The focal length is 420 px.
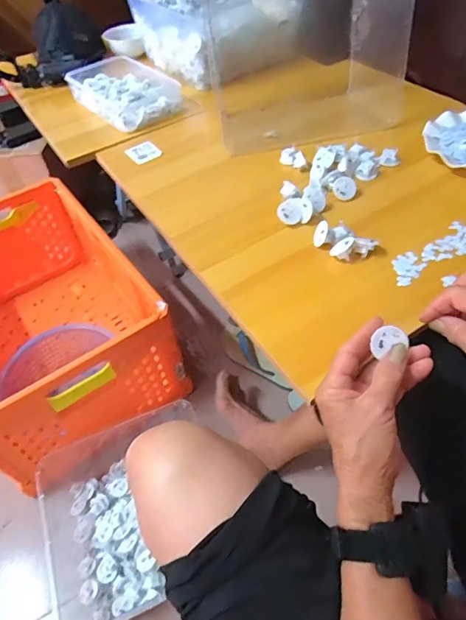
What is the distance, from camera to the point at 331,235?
1.781ft

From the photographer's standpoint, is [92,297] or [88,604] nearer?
[88,604]

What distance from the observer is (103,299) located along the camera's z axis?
1.200 metres

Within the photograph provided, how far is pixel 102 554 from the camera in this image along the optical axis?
73.1 cm

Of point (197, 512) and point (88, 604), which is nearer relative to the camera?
point (197, 512)

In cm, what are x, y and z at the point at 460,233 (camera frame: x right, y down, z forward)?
(29.3, -9.8, 54.5)

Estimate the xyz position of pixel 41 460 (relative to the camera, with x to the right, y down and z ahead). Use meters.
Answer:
(-0.347, 0.274, 0.768)

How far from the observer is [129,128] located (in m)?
0.787

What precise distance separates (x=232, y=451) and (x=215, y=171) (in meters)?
0.463

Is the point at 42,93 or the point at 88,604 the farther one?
the point at 42,93

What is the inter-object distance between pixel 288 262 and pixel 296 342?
0.126 m

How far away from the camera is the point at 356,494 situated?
0.324 m

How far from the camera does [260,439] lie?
81.9 centimetres

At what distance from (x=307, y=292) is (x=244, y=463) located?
0.704 ft

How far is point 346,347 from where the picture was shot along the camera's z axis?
381mm

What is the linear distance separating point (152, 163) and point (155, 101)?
171 millimetres

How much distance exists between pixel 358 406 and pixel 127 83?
32.77 inches

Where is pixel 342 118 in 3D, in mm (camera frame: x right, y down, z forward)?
(196, -343, 758)

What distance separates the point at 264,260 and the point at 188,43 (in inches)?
22.45

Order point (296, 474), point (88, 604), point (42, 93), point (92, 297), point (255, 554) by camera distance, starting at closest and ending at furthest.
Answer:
point (255, 554) → point (88, 604) → point (296, 474) → point (42, 93) → point (92, 297)

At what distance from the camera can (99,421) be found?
2.758 ft

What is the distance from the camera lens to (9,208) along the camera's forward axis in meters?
1.085

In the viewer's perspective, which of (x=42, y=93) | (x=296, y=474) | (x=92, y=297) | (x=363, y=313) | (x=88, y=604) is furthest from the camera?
(x=92, y=297)
